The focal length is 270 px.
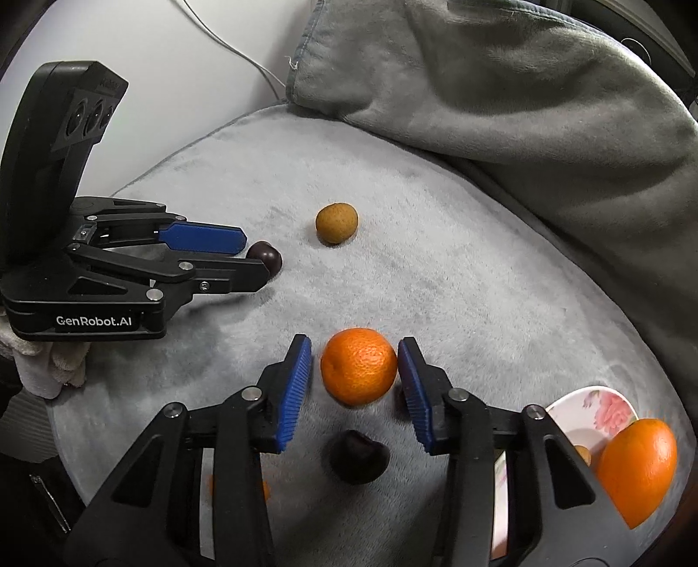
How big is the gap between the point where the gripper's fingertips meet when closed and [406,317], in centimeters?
4.3

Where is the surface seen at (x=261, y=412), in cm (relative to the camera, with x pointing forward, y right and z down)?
(7.2, -2.8, 4.2)

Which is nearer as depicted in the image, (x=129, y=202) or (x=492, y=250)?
(x=129, y=202)

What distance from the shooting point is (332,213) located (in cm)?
17.3

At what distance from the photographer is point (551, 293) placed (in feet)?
0.55

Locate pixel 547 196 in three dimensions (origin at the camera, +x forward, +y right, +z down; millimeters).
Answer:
(183, 172, -69)

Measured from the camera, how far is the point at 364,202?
8.10 inches

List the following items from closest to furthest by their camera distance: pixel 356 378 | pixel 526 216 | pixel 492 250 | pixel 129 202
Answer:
pixel 356 378
pixel 129 202
pixel 492 250
pixel 526 216

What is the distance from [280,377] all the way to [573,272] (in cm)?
24.4

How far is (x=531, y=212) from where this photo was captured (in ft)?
0.69

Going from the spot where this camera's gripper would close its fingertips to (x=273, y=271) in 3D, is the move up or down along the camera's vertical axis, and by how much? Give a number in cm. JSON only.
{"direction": "up", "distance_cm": 3.9}

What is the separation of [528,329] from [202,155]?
34.5 centimetres

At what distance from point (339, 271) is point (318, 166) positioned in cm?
11.5

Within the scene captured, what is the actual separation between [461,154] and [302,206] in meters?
0.15

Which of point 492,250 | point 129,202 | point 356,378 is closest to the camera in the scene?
point 356,378

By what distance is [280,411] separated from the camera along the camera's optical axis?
0.236 ft

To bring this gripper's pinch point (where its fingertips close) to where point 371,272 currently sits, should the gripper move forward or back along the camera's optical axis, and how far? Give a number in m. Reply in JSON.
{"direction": "forward", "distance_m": 0.043}

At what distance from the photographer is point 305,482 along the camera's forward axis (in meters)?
0.10

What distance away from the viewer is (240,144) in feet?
0.83

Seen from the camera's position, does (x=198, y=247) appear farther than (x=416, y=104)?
No

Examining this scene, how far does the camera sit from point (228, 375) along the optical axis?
0.13 meters

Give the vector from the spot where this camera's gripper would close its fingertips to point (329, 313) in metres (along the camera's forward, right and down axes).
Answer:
(0.026, -0.014, -0.014)

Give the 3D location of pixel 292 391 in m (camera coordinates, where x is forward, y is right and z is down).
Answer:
(0.084, -0.020, 0.039)

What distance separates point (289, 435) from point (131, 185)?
0.32 m

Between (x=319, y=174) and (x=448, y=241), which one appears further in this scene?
(x=319, y=174)

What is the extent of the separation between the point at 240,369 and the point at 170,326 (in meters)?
0.06

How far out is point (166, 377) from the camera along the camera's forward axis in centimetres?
12.3
